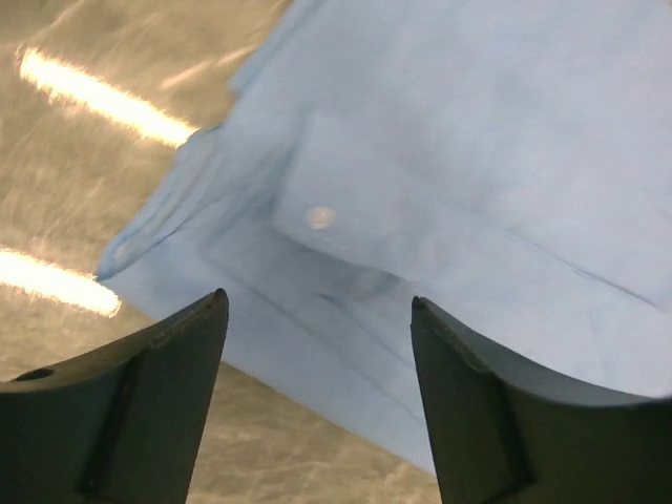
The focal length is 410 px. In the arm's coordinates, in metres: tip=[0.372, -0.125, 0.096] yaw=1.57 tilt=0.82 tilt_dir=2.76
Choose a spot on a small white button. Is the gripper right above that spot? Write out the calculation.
Small white button: pixel (320, 217)
Spot straight below the gripper: (271, 269)
Gap right in the picture ≈ 0.027 m
Gap up in the picture ≈ 0.027 m
Picture right, in the arm's axes = (cos(yaw), sin(yaw)) = (cos(1.57), sin(1.57)) = (0.001, 1.000)
Picture up, in the arm's axes = (-sin(yaw), cos(yaw)) = (-1.000, 0.001)
Move = gap right · picture right + gap up · picture up = 0.027 · (0.001, 1.000) + 0.027 · (-1.000, 0.001) = (-0.027, 0.027) m
New position = tip + move = (0.372, -0.125) + (-0.027, 0.027) = (0.345, -0.098) m
Length of the move = √((-0.027)² + 0.027²) = 0.038 m
Lined up (within 0.02 m)? 0.038 ≥ 0.02, so no
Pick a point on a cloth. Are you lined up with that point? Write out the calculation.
Cloth: pixel (458, 152)
Spot straight below the gripper: (271, 269)
Gap right in the picture ≈ 0.113 m
Gap up in the picture ≈ 0.066 m
Picture right, in the arm's axes = (cos(yaw), sin(yaw)) = (cos(1.57), sin(1.57)) = (0.001, 1.000)
Picture up, in the arm's axes = (-sin(yaw), cos(yaw)) = (-1.000, 0.001)
Move = gap right · picture right + gap up · picture up = 0.113 · (0.001, 1.000) + 0.066 · (-1.000, 0.001) = (-0.066, 0.113) m
New position = tip + move = (0.372, -0.125) + (-0.066, 0.113) = (0.306, -0.012) m
Length of the move = √((-0.066)² + 0.113²) = 0.131 m
Lined up (within 0.02 m)? 0.131 ≥ 0.02, so no
